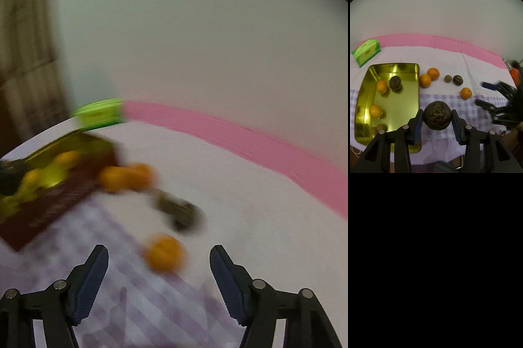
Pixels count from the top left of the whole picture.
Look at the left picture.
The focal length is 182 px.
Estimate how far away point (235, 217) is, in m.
0.215
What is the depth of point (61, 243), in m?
0.208
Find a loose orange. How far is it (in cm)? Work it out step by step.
Pixel: (164, 254)
Edges: (152, 271), (178, 241)
Size in the image = sqrt((178 - 152)**2 + (271 - 241)**2) = 40 px
Real size ~ 3.8 cm
Depth = focal length * real size / size in the image = 182 * 3.8 / 40 = 17.3 cm
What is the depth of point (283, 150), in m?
0.318
